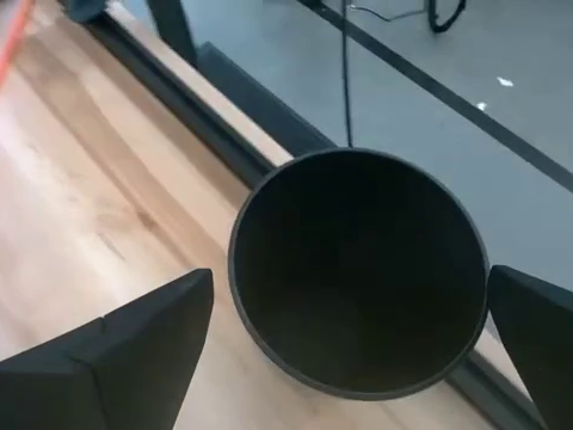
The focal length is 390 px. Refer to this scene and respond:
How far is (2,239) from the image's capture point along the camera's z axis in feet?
0.873

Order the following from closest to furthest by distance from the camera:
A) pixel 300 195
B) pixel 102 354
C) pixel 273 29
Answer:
pixel 102 354, pixel 300 195, pixel 273 29

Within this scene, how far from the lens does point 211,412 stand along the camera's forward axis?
0.211 meters

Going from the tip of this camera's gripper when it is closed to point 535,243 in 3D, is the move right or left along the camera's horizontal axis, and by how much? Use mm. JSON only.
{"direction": "right", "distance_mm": 714}

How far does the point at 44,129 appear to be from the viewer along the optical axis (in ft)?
1.008

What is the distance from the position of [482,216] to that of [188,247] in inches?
42.94

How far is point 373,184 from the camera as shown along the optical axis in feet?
0.454

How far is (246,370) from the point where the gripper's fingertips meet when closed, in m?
0.138

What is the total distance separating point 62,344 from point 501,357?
8.29 inches

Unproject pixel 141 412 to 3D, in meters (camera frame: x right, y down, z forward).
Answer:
(-0.027, 0.037, 0.074)

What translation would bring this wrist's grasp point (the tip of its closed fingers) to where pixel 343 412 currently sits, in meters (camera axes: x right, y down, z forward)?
(0.012, 0.088, 0.099)

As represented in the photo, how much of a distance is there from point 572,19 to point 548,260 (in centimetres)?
112.7

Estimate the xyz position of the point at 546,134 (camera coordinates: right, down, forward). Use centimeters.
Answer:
(88.6, -27.6, 125.0)

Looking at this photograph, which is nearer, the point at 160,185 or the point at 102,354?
the point at 102,354

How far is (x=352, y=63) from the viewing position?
1.435 meters

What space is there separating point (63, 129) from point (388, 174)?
272 millimetres

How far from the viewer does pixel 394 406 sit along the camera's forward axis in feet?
0.676

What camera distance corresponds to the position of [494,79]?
1.368 meters

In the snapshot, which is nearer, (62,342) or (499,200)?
(62,342)

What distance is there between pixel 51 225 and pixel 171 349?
0.746 ft

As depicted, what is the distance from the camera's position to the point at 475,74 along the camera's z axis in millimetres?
1385

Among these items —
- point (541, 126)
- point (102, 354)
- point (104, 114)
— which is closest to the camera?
point (102, 354)

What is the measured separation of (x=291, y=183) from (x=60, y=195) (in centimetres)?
21.6

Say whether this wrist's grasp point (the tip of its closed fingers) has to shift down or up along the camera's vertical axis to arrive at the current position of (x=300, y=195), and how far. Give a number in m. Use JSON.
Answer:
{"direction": "up", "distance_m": 0.026}

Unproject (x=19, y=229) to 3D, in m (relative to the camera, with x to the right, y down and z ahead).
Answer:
(-0.175, 0.010, 0.269)

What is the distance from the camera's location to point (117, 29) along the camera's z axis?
33.5 cm

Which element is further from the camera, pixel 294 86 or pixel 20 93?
pixel 294 86
